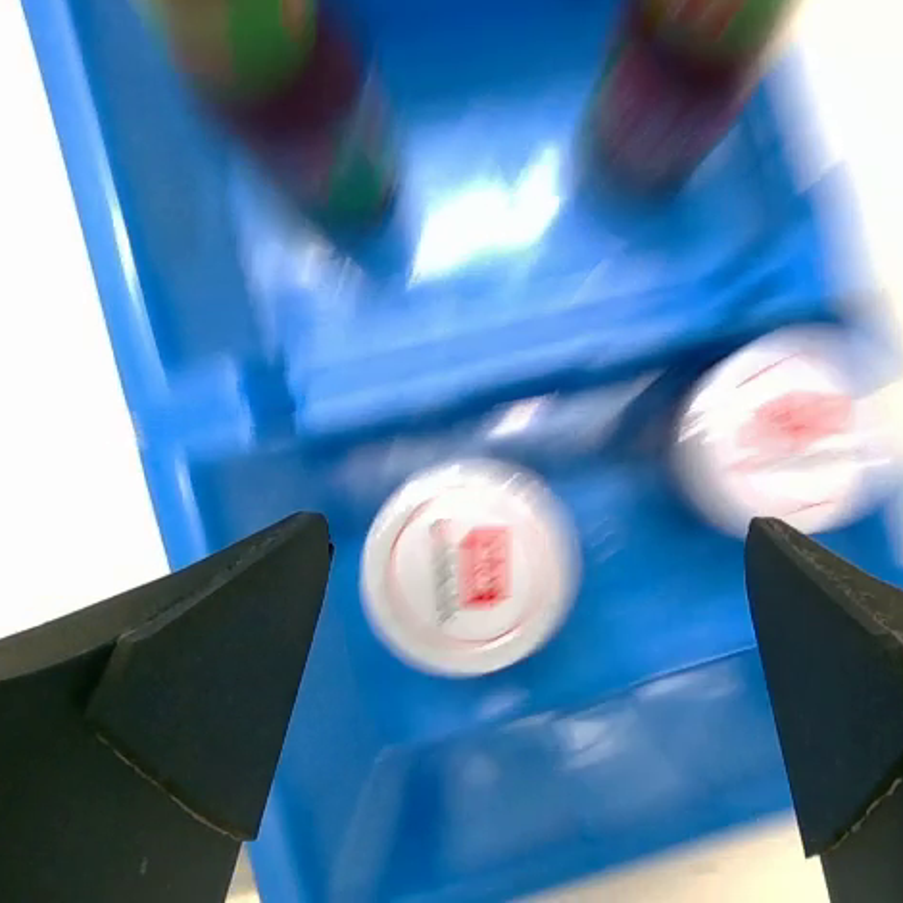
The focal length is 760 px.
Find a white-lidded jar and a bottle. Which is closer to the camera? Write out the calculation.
White-lidded jar: at (777, 440), depth ≈ 24.5 cm
Bottle: at (319, 135), depth ≈ 21.6 cm
Comparison: 21.6 < 24.5
Closer to the camera: bottle
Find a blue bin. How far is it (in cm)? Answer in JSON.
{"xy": [281, 354], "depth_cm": 32.1}
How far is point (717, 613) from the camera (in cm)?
34.1
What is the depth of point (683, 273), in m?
0.34
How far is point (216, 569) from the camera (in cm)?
11.1
